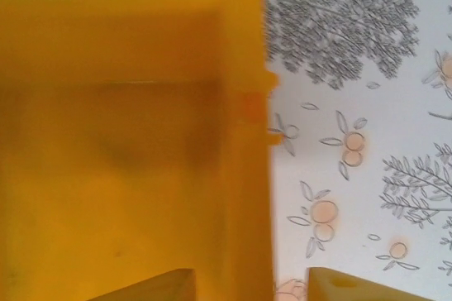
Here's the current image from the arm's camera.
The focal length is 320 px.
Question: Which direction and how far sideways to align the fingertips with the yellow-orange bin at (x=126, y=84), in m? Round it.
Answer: Approximately 0.06 m left.

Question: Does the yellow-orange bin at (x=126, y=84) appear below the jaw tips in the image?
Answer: No.

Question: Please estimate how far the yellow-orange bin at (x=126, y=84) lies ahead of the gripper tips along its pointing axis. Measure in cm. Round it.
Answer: Around 8 cm to go.

